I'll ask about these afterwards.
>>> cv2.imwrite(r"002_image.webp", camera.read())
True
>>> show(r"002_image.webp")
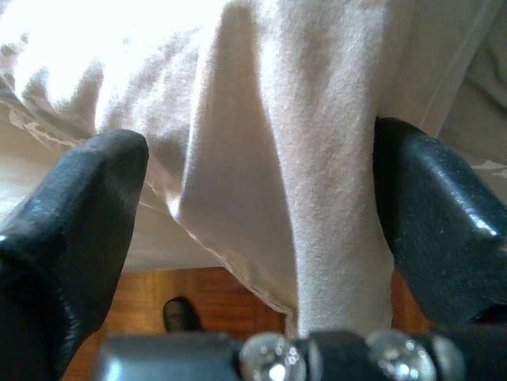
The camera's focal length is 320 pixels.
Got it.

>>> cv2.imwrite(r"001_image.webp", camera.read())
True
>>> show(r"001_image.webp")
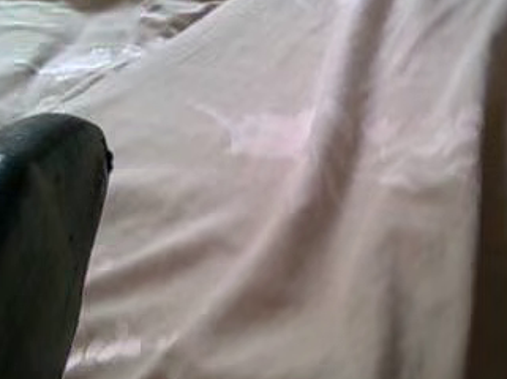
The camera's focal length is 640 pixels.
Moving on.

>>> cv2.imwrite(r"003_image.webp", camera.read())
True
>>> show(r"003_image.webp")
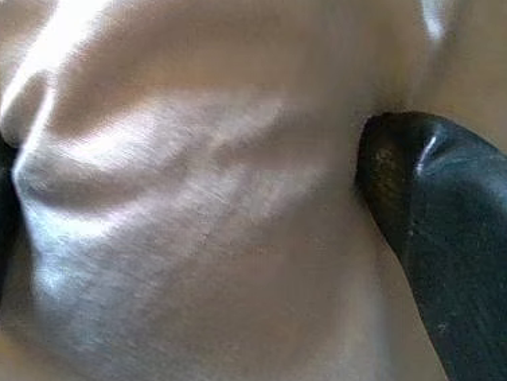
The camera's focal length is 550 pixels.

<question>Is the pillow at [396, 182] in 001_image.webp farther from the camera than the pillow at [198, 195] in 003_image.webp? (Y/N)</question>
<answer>Y</answer>
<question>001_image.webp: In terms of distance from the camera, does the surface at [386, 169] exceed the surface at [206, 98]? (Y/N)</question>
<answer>N</answer>
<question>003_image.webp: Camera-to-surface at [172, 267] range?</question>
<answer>roughly 2.9in</answer>
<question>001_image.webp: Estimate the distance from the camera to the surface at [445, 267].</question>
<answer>roughly 10.0in</answer>
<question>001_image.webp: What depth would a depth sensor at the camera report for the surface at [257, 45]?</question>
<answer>roughly 17.9in</answer>
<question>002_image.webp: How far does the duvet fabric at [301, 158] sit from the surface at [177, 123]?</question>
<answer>roughly 1.6in</answer>
